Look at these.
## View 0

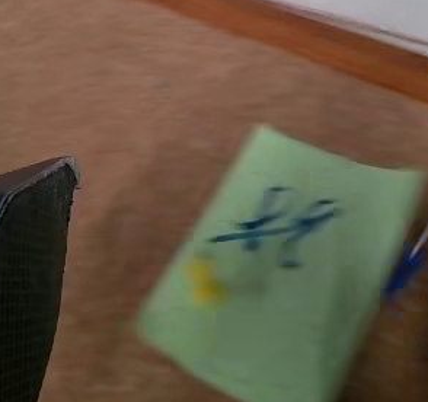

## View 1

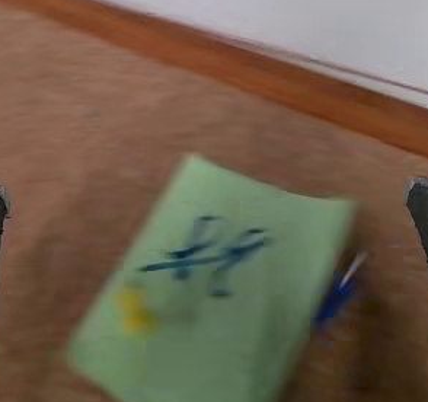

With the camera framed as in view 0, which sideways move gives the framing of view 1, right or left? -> right
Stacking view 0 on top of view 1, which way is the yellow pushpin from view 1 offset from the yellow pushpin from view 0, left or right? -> left
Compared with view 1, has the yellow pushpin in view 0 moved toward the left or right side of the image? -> right
